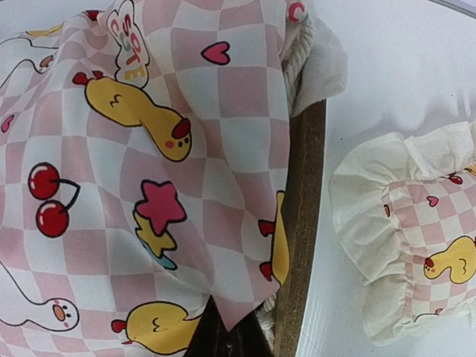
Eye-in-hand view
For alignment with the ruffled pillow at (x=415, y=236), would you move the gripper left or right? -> right
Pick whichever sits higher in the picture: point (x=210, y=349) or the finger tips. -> the finger tips
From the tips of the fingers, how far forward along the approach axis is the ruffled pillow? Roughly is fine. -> 67 mm
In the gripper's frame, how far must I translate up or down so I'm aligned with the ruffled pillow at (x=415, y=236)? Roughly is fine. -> down: 36 mm
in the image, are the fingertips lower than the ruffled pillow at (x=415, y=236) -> yes
